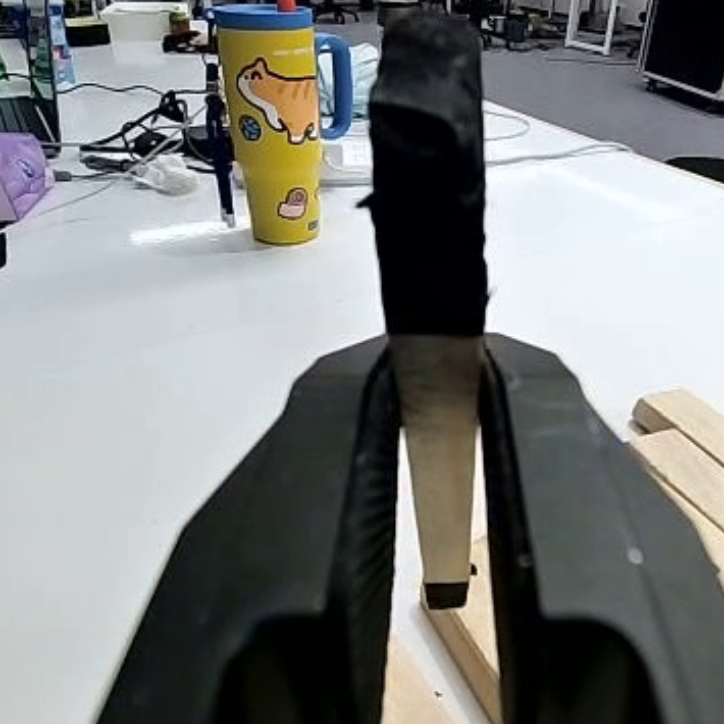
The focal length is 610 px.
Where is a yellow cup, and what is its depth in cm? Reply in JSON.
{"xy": [270, 47], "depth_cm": 51.5}
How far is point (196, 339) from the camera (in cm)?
45.8
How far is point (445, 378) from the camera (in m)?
0.084
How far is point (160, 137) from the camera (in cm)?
82.9
